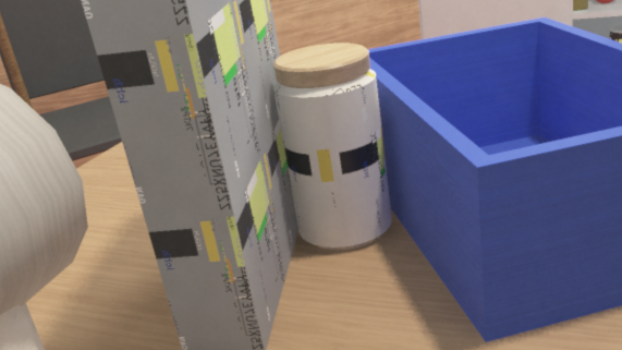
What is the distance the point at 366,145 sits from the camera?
1.714ft

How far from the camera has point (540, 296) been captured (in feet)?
1.37

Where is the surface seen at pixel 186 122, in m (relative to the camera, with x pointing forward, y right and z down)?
(0.386, -0.068, -0.028)

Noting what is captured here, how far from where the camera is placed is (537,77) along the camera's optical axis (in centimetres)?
68.0

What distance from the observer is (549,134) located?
68.3cm

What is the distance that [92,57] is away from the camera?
82.29 inches

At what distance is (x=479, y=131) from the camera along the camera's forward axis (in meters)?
0.69

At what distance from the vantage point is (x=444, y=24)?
203.2cm

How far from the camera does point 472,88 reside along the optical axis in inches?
26.44

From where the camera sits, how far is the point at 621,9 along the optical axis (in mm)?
1907
